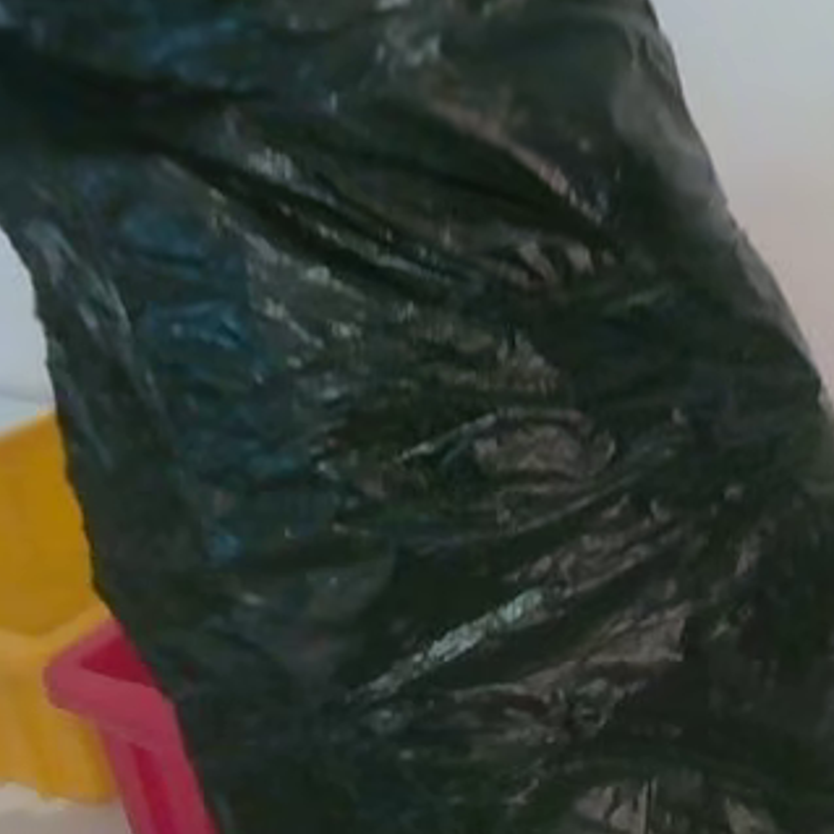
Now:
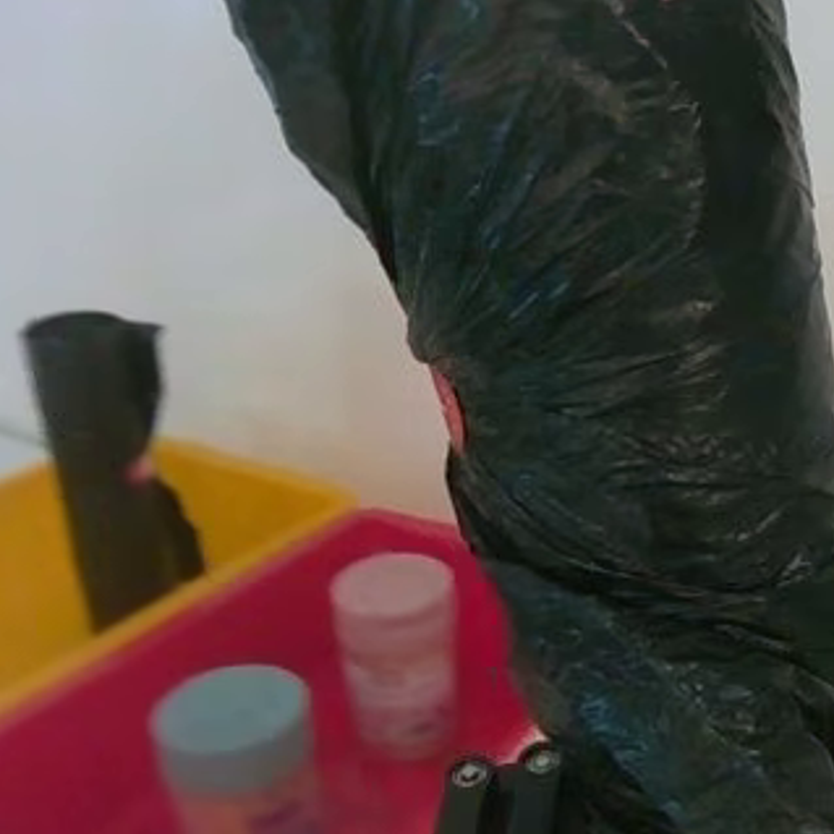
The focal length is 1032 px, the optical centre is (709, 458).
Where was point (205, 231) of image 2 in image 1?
hidden
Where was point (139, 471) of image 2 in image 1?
hidden
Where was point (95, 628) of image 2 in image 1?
hidden
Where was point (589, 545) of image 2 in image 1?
moved
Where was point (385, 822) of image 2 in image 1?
hidden
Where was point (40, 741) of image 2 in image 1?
hidden
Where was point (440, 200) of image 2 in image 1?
on the gripper
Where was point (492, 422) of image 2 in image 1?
on the gripper
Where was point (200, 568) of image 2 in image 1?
hidden
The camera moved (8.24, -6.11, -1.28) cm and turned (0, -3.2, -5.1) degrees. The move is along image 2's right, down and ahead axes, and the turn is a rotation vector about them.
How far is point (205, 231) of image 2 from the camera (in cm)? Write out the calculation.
Same point in image 1: hidden, so can't triangulate
Estimated depth ≈ 58.1 cm
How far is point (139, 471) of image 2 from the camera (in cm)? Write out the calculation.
Same point in image 1: hidden, so can't triangulate
Estimated depth ≈ 47.2 cm
